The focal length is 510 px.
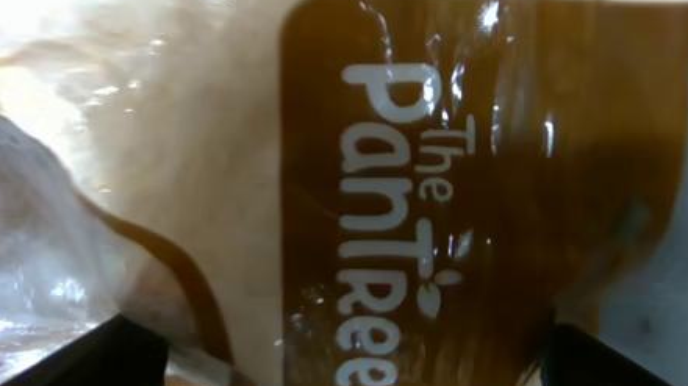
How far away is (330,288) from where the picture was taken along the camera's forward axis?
0.096 meters

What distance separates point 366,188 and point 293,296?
0.025 metres

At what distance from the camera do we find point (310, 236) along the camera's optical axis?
0.094m

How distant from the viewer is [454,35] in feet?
0.267

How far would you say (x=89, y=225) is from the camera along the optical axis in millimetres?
93

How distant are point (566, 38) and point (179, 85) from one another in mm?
65

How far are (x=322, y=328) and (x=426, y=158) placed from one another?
3.8cm

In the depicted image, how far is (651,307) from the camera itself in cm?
10.1

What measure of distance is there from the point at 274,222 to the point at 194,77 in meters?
0.029

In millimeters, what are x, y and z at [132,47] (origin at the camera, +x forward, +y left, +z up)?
(83, 35, 24)

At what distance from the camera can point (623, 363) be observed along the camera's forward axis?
75 millimetres

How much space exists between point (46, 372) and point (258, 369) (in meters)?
0.040

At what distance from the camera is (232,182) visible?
0.297ft

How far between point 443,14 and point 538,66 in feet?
0.060

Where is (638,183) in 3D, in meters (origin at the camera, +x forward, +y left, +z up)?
(0.091, -0.053, 0.002)

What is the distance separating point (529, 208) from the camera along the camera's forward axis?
9.1 cm

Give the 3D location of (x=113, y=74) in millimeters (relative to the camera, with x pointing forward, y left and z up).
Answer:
(84, 39, 20)

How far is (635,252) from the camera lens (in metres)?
0.096
